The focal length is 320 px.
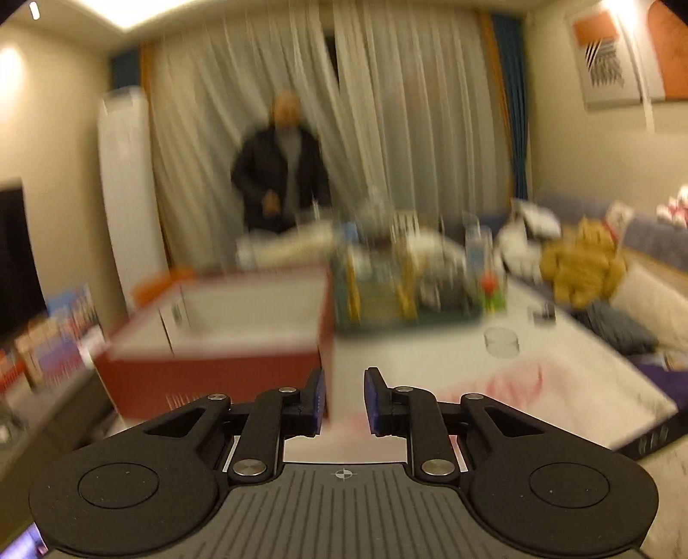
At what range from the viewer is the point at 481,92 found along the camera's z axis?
1.91 meters

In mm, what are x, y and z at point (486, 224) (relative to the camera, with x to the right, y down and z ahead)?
(921, -463, 1893)

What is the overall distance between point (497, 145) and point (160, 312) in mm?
2478

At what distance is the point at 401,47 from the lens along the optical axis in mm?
1782

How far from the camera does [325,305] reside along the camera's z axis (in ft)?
1.16

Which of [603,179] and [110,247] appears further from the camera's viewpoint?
[110,247]

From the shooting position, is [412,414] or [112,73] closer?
[412,414]

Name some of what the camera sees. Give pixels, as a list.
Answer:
- person (282, 172)

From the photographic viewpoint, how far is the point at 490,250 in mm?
656

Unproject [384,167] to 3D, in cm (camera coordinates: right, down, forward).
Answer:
(28.2, -89.5, 209.7)

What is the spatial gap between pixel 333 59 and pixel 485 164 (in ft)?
4.46

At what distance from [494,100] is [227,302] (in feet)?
8.08

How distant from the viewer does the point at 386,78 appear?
1.87 metres

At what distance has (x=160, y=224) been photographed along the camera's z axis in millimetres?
2048

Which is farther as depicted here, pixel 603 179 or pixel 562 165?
pixel 562 165

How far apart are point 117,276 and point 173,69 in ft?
5.23

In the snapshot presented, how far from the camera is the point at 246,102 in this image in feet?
6.14

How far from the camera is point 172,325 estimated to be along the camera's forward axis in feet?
1.56
